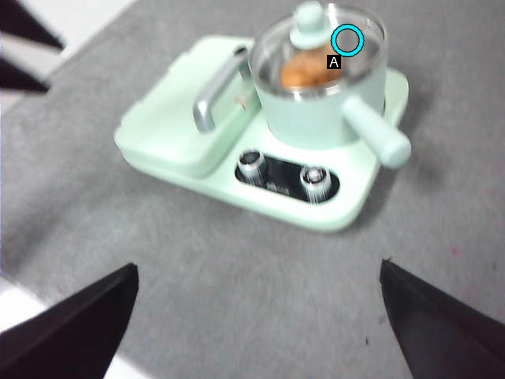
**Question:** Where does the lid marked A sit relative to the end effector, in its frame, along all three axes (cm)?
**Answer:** 10.5 centimetres to the right, 8.2 centimetres up, 35.3 centimetres forward

